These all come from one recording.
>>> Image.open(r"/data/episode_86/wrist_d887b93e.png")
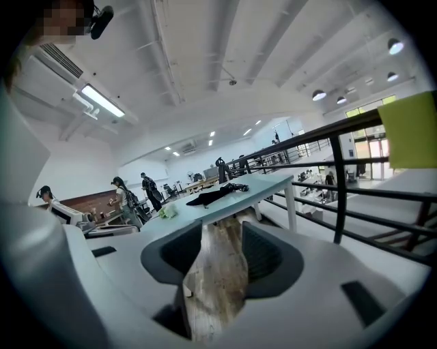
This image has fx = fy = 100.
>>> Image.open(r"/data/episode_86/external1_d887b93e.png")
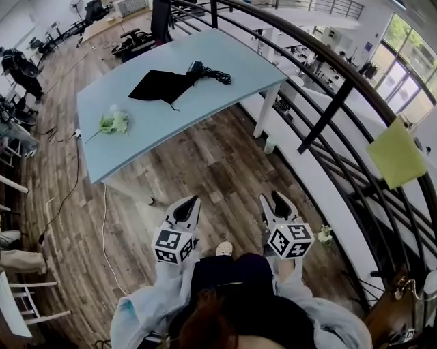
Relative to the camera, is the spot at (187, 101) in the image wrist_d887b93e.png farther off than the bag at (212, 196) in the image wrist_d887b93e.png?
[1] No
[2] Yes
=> 2
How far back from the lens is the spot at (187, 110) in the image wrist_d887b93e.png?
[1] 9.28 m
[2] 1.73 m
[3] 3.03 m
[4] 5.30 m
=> 3
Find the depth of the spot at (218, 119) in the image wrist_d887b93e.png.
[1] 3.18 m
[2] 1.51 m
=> 1
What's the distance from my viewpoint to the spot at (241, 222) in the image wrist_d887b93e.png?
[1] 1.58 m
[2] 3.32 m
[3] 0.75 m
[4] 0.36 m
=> 1
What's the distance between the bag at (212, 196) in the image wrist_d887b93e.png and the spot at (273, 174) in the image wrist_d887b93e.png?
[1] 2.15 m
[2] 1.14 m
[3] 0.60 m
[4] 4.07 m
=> 3
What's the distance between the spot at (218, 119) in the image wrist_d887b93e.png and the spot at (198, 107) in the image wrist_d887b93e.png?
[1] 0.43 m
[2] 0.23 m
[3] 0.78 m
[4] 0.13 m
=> 3
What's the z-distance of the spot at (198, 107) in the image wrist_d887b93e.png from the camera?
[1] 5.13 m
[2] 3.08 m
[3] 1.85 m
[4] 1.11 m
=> 2
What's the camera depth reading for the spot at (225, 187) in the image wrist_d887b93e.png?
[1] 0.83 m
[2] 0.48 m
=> 1
